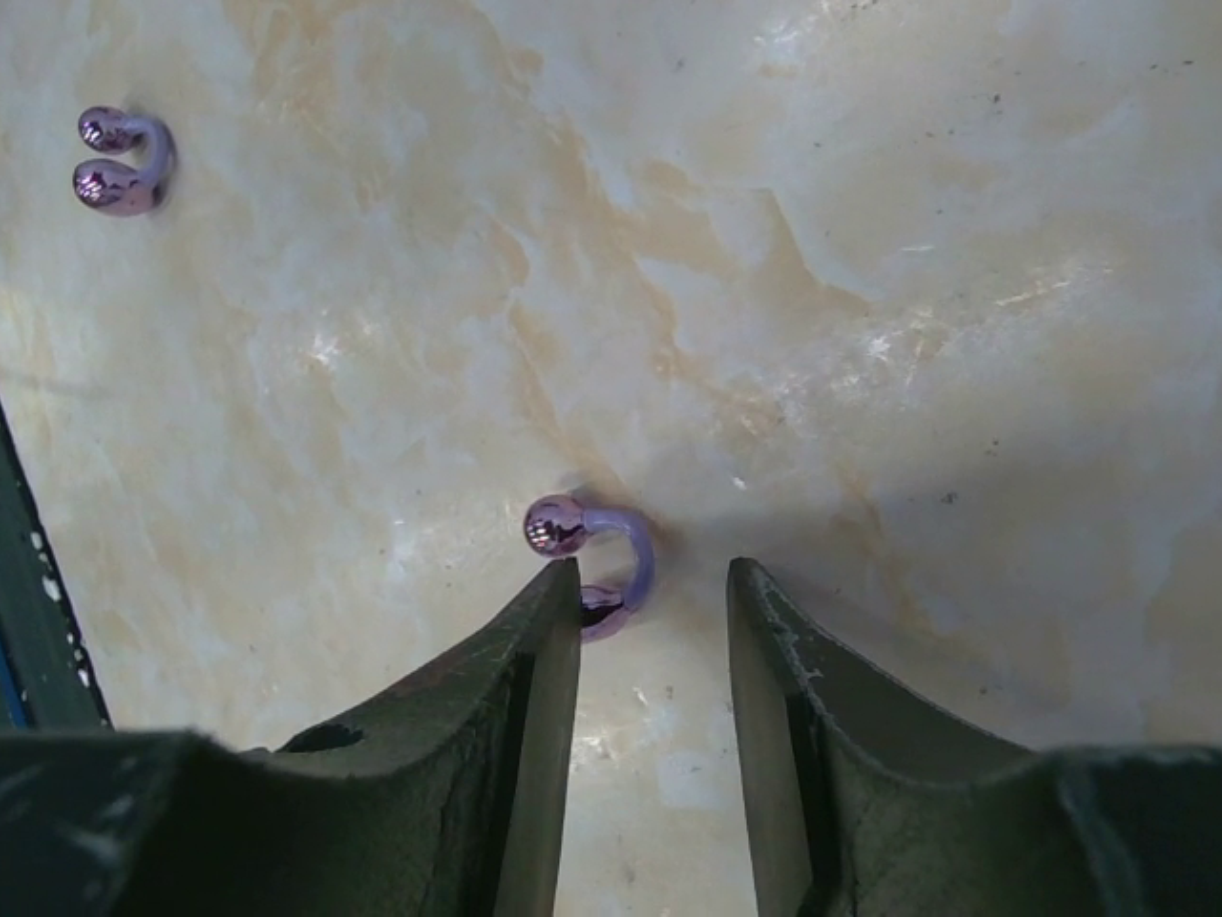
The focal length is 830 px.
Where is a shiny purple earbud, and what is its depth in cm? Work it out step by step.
Location: (119, 190)
Opposite edges: (118, 215), (128, 115)
Size in pixels = sqrt((128 - 118)^2 + (215 - 115)^2) = 100 px
Real size: about 2.7 cm
Distance from the camera = focal length * real size / size in pixels = 830 * 2.7 / 100 = 22.4 cm
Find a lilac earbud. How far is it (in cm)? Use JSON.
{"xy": [562, 524], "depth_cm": 16.2}
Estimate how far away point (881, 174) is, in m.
0.127
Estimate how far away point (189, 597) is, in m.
0.256
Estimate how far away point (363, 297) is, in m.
0.191
